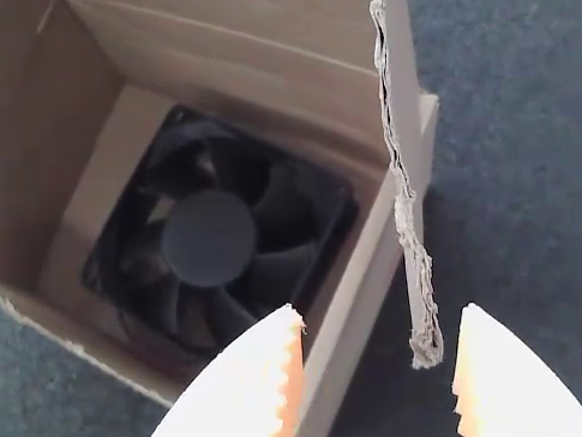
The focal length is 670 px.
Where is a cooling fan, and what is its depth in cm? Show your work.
Position in the image: (225, 228)
Endpoints: (169, 340), (267, 144)
Size in the image = sqrt((267 - 169)^2 + (340 - 144)^2) = 219 px
True size ≈ 9.3 cm
Depth = focal length * true size / size in the image = 670 * 9.3 / 219 = 28.5 cm
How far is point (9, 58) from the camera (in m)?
0.23
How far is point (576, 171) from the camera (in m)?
0.30
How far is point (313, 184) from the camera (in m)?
0.27
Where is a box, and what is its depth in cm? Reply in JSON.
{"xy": [115, 18], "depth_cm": 24.8}
